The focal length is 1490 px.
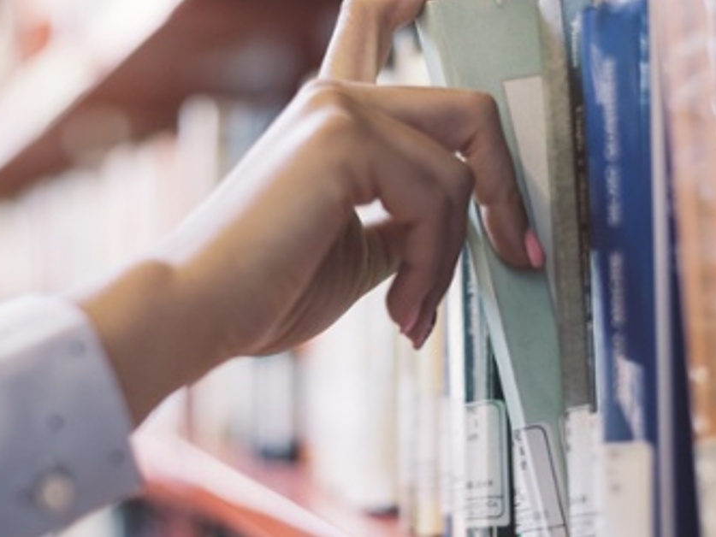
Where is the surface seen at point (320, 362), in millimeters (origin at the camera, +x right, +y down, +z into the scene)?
(-31, 79, 1240)

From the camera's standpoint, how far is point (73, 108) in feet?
6.04

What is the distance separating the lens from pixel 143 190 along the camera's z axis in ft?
5.84

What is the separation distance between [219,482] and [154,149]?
1.84ft

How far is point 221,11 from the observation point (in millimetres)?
1264

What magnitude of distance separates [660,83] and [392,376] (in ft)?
1.72

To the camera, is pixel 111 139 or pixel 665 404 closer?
pixel 665 404

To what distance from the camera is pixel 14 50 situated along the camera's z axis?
2.48 meters

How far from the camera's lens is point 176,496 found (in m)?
1.43

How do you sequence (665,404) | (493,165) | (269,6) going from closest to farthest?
(665,404)
(493,165)
(269,6)

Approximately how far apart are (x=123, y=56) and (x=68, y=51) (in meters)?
0.40

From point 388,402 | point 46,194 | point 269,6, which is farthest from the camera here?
point 46,194

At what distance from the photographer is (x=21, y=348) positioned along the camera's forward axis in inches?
25.1

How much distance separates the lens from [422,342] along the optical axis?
2.34ft

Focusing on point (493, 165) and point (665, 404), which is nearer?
point (665, 404)

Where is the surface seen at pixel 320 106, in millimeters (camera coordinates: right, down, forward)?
(-16, -70, 644)

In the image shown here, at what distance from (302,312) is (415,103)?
0.12 m

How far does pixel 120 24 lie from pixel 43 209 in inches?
36.2

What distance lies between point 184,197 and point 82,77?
0.24 meters

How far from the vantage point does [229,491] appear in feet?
4.07

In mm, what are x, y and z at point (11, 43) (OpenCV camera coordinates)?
(-585, -381, 2522)

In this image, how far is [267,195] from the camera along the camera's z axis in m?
0.63
